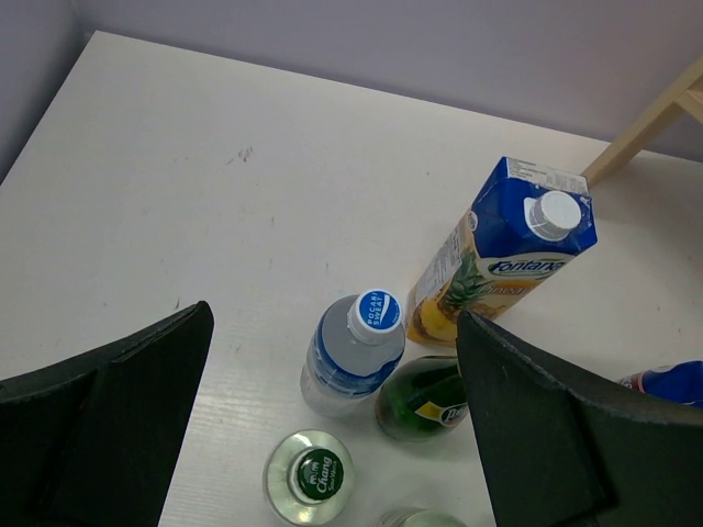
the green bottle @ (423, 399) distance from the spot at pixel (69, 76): 594 millimetres.
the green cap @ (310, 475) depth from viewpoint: 242 millimetres.
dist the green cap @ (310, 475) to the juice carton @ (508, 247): 194 millimetres.
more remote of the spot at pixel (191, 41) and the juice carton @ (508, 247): The spot at pixel (191, 41).
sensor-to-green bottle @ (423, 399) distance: 328 millimetres.
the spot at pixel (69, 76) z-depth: 556 millimetres.
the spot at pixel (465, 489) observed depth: 411 millimetres.
